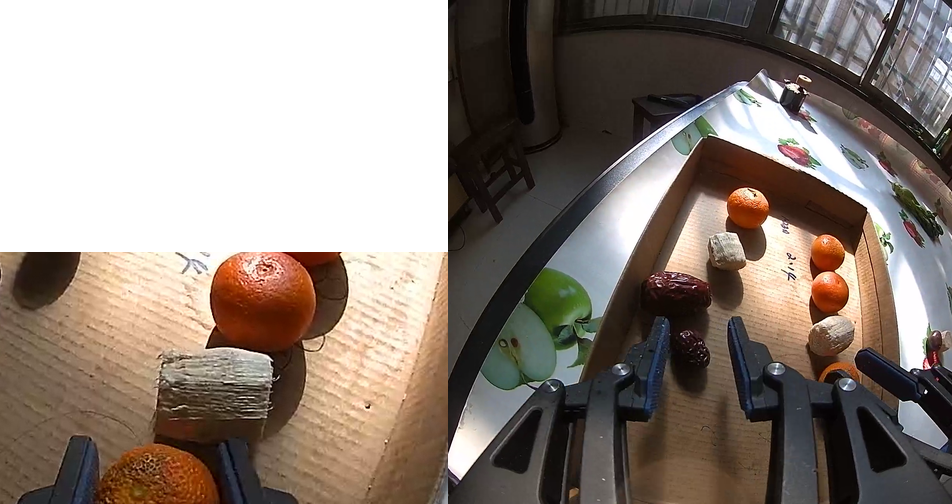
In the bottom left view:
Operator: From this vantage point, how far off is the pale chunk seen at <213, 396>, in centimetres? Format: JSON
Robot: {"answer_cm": 12.3}
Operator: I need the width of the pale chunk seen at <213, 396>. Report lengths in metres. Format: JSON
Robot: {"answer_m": 0.030}
